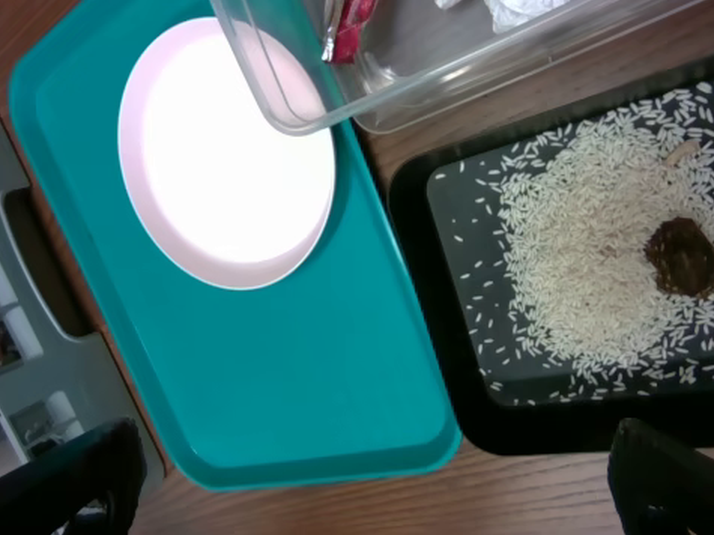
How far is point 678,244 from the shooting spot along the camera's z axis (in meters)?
0.241

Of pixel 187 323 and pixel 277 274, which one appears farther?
pixel 187 323

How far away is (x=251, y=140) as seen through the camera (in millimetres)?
347

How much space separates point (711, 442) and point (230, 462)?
0.380m

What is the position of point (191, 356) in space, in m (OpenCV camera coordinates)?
(-0.147, 0.080, 0.441)

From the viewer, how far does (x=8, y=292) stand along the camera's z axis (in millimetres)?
438

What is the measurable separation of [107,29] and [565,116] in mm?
343

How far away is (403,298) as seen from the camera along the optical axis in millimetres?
333

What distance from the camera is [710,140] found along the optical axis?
234 millimetres

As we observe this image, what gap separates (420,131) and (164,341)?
11.90 inches

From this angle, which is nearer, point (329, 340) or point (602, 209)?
point (602, 209)

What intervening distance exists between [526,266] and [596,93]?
0.335 ft

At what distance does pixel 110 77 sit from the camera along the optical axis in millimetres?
390

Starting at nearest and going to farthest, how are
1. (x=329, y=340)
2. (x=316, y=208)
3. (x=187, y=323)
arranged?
(x=316, y=208) < (x=329, y=340) < (x=187, y=323)

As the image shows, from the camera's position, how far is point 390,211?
305 mm

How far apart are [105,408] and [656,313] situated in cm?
47.3

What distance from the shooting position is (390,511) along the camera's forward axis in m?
0.397

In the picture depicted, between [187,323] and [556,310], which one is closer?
[556,310]

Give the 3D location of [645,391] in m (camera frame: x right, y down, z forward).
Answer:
(0.171, 0.074, 0.282)

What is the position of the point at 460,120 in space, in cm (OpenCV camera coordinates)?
(6.2, -8.7, 28.7)

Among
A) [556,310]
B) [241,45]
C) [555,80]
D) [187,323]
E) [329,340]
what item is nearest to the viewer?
[241,45]

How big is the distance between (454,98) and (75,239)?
36.0cm

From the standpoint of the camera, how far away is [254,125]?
342mm
